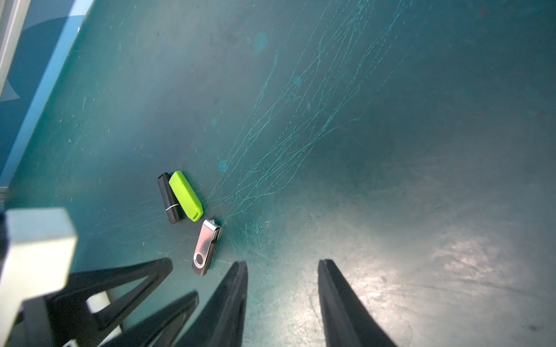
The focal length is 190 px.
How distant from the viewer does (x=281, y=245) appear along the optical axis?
6.98 inches

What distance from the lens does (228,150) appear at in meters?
0.20

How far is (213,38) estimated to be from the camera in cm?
21.5

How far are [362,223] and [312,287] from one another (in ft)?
0.22

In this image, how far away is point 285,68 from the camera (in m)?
0.18

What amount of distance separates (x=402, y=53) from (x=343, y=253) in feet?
0.47

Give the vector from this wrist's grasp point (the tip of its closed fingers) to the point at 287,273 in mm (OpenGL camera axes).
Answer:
(8, -39, -80)

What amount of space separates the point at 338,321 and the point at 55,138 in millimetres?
612

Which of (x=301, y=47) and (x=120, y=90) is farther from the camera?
(x=120, y=90)

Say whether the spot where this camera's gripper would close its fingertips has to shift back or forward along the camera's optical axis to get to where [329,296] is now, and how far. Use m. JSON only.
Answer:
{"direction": "back", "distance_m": 0.018}

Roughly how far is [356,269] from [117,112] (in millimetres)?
379

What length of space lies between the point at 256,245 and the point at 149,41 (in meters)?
0.29

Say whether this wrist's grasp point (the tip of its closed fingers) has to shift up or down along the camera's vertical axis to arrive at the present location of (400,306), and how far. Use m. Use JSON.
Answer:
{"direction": "down", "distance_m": 0.041}

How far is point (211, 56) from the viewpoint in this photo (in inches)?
8.53

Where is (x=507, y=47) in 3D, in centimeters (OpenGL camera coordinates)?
(13.5, 6.5, -11.4)

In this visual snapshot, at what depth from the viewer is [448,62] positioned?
0.412ft

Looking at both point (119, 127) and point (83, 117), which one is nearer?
point (119, 127)

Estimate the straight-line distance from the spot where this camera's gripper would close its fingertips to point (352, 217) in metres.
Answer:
0.08

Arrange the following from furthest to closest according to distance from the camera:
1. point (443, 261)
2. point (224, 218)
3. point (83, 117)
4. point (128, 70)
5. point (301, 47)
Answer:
1. point (83, 117)
2. point (128, 70)
3. point (224, 218)
4. point (301, 47)
5. point (443, 261)

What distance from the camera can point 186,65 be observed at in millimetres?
234

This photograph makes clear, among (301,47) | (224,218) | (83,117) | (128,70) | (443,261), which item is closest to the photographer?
(443,261)

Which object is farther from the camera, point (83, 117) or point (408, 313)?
point (83, 117)

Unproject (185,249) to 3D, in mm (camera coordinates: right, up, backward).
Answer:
(-110, -93, -234)

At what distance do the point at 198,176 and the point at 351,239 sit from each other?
0.17 metres

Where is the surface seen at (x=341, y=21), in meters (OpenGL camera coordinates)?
(0.051, 0.108, -0.155)

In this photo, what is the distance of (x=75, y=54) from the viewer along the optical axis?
37.4cm

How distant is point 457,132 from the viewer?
0.12 m
